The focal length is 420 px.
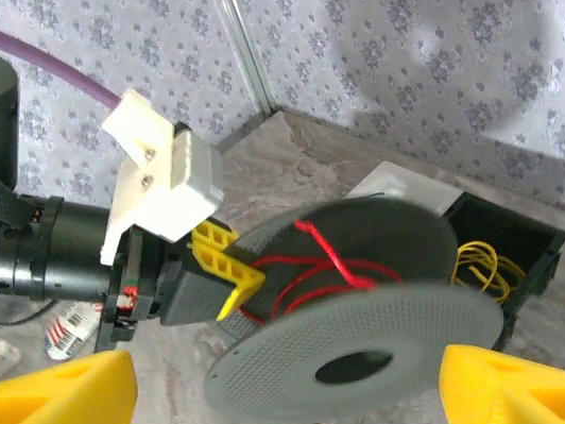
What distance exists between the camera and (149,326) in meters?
0.604

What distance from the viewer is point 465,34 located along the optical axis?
1.642ft

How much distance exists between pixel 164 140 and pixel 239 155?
63.5 centimetres

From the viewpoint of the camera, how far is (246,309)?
30.1 centimetres

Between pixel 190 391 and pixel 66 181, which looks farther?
pixel 66 181

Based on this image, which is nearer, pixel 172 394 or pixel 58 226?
pixel 58 226

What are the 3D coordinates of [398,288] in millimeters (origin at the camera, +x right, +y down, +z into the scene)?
(59, 39, 210)

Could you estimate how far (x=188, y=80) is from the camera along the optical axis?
810mm

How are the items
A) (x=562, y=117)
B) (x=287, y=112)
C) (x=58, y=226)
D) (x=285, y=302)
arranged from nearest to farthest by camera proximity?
(x=58, y=226) → (x=285, y=302) → (x=562, y=117) → (x=287, y=112)

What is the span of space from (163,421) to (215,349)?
0.103 m

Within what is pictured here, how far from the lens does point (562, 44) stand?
42.9cm

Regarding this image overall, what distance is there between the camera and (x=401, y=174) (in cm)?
55.8

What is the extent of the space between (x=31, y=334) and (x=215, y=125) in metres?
0.516

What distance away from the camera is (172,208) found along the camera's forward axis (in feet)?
0.632

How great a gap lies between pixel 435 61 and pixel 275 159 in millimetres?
339

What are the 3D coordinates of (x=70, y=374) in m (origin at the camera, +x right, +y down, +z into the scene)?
(-0.040, 0.031, 0.079)

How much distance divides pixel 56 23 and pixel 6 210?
55.8cm

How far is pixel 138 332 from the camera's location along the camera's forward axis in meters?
0.604

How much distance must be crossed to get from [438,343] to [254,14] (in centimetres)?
70.8

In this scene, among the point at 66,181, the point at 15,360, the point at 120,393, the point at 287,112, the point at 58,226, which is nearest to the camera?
the point at 120,393

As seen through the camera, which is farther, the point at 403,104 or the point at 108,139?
the point at 108,139

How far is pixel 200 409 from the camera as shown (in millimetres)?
496

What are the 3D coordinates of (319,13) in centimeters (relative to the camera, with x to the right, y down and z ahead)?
(5.8, -31.6, 65.6)
